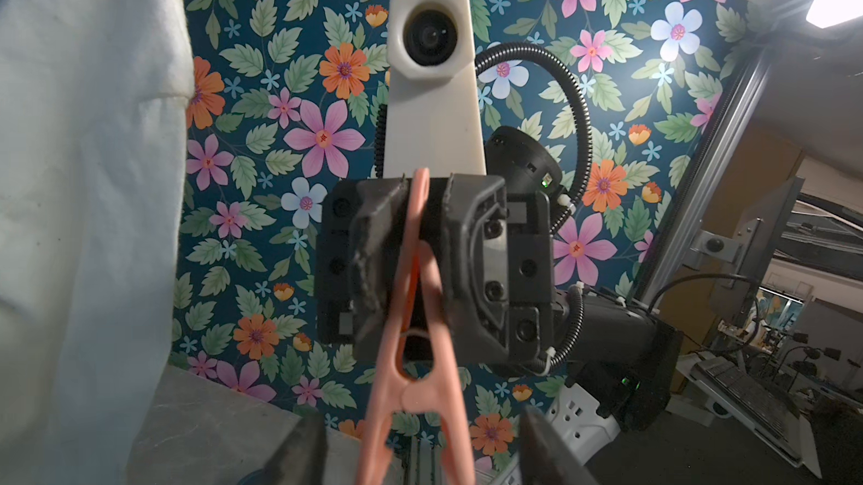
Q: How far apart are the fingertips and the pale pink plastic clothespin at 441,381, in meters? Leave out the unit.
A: 0.011
